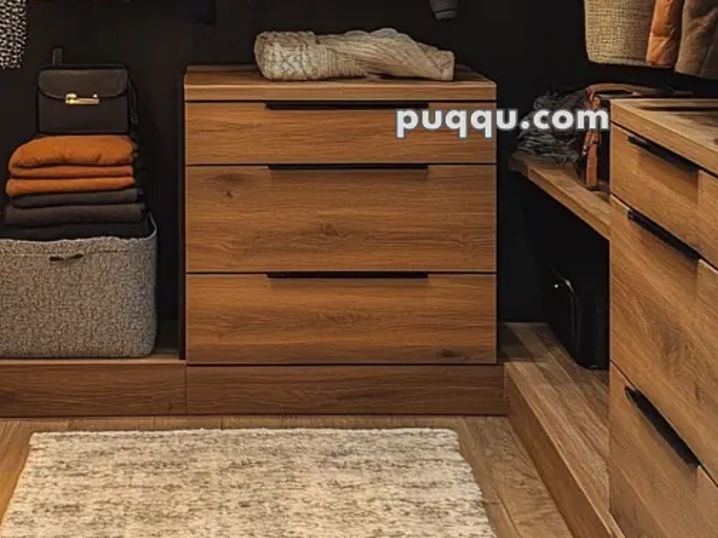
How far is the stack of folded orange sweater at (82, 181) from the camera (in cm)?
418.8
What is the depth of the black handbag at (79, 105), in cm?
433.2
